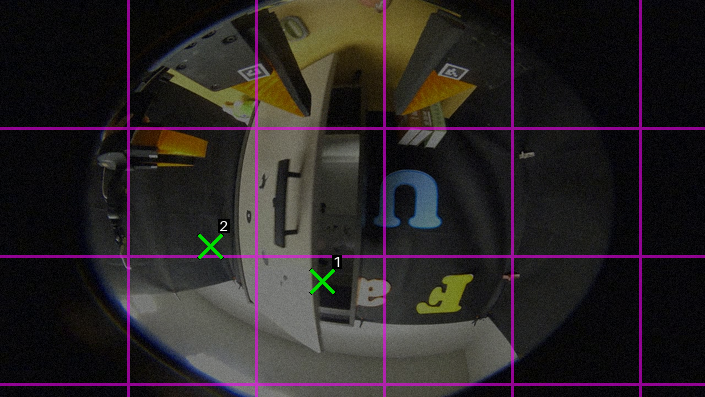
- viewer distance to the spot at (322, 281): 0.74 metres
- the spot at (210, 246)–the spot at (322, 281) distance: 0.87 metres
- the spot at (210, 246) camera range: 0.87 metres
